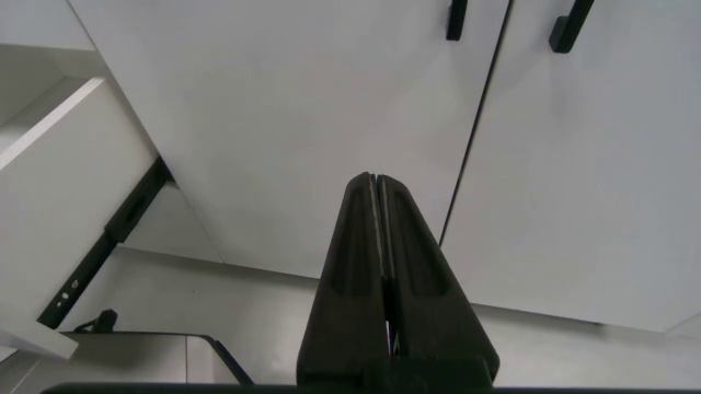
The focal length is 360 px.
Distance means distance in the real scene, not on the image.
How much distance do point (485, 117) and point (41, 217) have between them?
1.509 ft

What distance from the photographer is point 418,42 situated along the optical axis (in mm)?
308

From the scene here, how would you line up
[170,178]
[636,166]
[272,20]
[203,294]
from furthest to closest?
[203,294] → [170,178] → [636,166] → [272,20]

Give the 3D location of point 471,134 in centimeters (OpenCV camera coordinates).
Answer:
(12.7, -6.6, 37.5)

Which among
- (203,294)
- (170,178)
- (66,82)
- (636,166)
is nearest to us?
(636,166)

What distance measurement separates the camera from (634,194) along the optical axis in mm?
397

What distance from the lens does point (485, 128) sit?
366 millimetres

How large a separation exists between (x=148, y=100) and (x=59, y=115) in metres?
0.08

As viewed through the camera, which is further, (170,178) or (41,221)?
(170,178)

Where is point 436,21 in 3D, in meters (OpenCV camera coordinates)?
(0.071, -0.145, 0.293)

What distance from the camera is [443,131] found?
0.38 metres

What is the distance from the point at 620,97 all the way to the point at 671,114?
0.05 metres

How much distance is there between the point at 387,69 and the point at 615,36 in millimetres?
183

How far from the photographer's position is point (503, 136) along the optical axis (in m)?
0.37

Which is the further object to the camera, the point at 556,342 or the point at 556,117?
the point at 556,342

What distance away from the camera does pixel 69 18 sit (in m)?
0.34

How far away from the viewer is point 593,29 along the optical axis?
0.28 m

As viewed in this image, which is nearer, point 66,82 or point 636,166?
point 636,166

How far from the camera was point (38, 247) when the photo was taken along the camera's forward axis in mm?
363

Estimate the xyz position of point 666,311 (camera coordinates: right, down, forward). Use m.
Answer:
(0.474, 0.171, 0.534)

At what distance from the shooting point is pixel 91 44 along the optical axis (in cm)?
35.9

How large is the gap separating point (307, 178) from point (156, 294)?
1.670ft

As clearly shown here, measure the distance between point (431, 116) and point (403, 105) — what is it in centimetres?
3.1
